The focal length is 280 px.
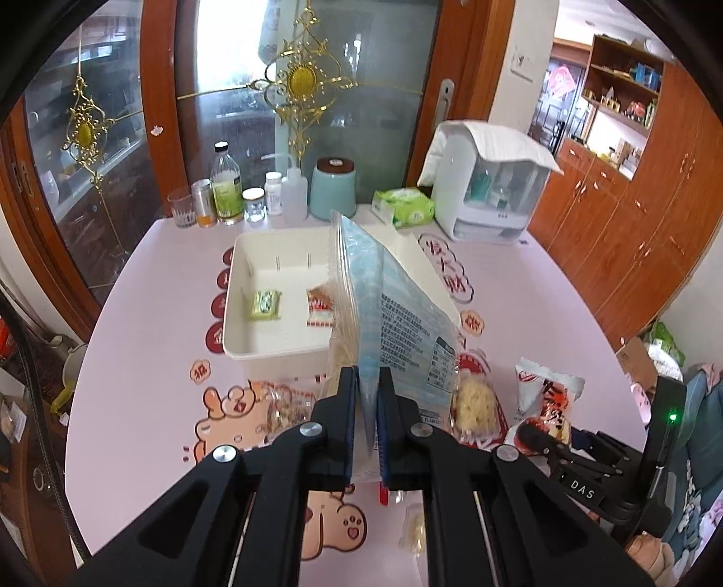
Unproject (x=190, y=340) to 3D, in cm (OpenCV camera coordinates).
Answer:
(-27.6, 5.7, 39.2)

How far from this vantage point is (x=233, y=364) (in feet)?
1.239

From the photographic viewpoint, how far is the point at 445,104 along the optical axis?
0.545 m

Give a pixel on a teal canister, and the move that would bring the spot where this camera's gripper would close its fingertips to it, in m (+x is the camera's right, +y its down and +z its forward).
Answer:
(333, 185), offset (-0.057, -0.300, 0.443)

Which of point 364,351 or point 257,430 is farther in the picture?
point 257,430

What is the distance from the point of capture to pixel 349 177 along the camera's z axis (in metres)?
0.571

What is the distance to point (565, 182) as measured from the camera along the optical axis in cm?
156.2

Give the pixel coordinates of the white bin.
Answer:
(271, 348)

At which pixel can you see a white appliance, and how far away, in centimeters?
(493, 190), 56.1 centimeters

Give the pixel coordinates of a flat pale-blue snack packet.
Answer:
[389,307]

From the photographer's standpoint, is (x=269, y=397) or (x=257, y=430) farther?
(x=269, y=397)

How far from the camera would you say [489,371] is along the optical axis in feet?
1.372

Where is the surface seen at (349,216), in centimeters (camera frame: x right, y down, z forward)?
(-2.6, -21.8, 65.0)

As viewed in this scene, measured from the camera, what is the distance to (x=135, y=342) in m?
0.368

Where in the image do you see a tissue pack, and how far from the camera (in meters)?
(405, 208), 0.620 meters

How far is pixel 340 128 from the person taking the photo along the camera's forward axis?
582 millimetres

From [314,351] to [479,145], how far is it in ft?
1.587

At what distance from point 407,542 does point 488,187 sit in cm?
68.6

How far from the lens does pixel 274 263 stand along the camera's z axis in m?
0.502

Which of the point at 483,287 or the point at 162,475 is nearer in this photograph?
the point at 162,475

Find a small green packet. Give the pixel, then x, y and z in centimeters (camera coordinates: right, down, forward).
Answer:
(265, 305), at (-15.1, -0.1, 43.2)

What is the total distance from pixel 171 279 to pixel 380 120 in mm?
607

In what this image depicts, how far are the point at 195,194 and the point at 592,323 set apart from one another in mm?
1026
